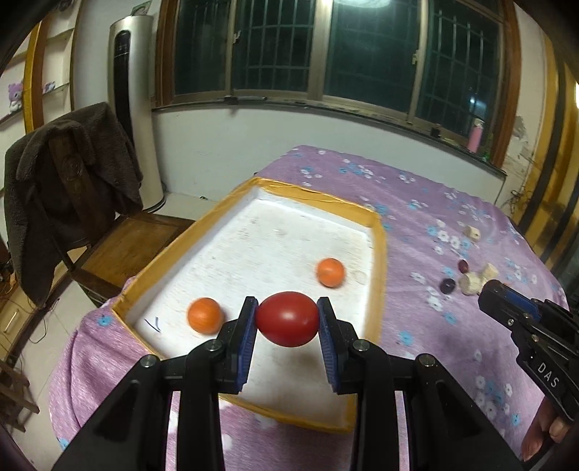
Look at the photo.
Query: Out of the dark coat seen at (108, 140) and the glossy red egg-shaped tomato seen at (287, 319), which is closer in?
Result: glossy red egg-shaped tomato
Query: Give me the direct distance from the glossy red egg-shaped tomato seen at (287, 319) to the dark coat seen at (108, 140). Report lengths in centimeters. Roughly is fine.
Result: 92
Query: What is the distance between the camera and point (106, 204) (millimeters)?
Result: 667
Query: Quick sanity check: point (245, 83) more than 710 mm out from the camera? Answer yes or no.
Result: Yes
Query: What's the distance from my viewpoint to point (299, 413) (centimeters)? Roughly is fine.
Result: 15
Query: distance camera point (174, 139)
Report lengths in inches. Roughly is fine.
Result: 59
